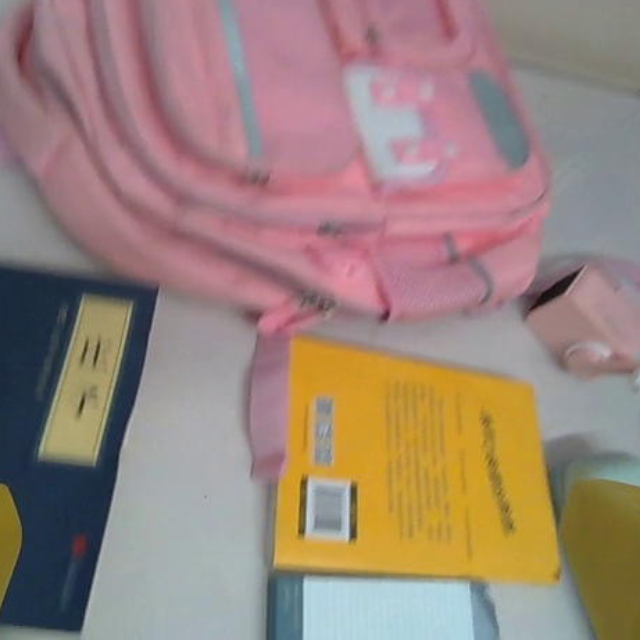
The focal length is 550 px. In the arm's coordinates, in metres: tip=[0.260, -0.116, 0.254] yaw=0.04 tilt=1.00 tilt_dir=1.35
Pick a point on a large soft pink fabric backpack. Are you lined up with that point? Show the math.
Large soft pink fabric backpack: pixel (301, 147)
Spot straight below the gripper: (120, 574)
Error right in the image ~ 0.077 m
Error up in the image ~ 0.261 m
Image right, in the arm's axes = (cos(yaw), sin(yaw)) = (cos(0.04), sin(0.04)) = (0.999, 0.040)
Image up, in the arm's axes = (-sin(yaw), cos(yaw)) = (-0.040, 0.999)
Move = error right * image right + error up * image up = 0.077 * (0.999, 0.040) + 0.261 * (-0.040, 0.999) = (0.066, 0.264) m
Goal = tip + move = (0.260, -0.116) + (0.066, 0.264) = (0.326, 0.148) m
Length of the move = sqrt(0.066**2 + 0.264**2) = 0.272 m
Lined up (within 0.02 m)? 0.272 >= 0.02, so no
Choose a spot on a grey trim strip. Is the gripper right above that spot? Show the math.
Grey trim strip: pixel (246, 111)
Spot straight below the gripper: (120, 574)
Error right in the image ~ 0.034 m
Error up in the image ~ 0.272 m
Image right, in the arm's axes = (cos(yaw), sin(yaw)) = (cos(0.04), sin(0.04)) = (0.999, 0.040)
Image up, in the arm's axes = (-sin(yaw), cos(yaw)) = (-0.040, 0.999)
Move = error right * image right + error up * image up = 0.034 * (0.999, 0.040) + 0.272 * (-0.040, 0.999) = (0.023, 0.273) m
Goal = tip + move = (0.260, -0.116) + (0.023, 0.273) = (0.283, 0.157) m
Length of the move = sqrt(0.023**2 + 0.273**2) = 0.274 m
Lined up (within 0.02 m)? 0.274 >= 0.02, so no
